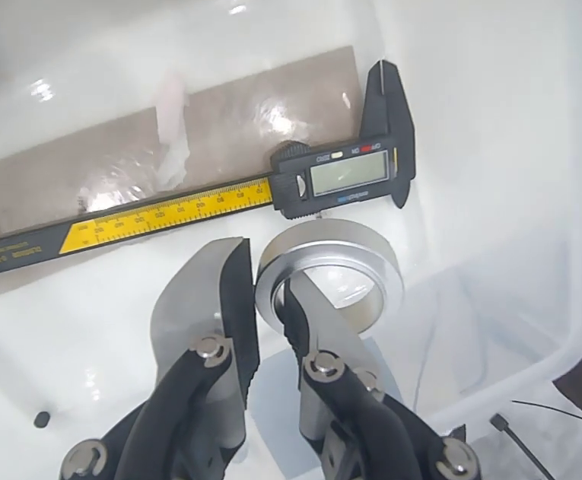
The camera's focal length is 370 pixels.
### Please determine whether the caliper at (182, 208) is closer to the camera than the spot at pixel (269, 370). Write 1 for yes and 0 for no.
1

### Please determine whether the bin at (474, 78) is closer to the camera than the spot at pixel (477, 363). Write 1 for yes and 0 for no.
0

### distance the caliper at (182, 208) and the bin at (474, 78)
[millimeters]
169

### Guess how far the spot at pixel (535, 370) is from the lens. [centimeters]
15.0

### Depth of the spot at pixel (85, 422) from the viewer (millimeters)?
209

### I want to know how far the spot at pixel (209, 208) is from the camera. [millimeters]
179

